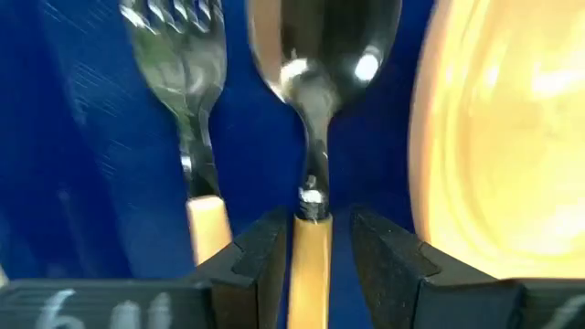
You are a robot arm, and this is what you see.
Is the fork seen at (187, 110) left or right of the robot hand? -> Left
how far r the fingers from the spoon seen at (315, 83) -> Around 0.048 m
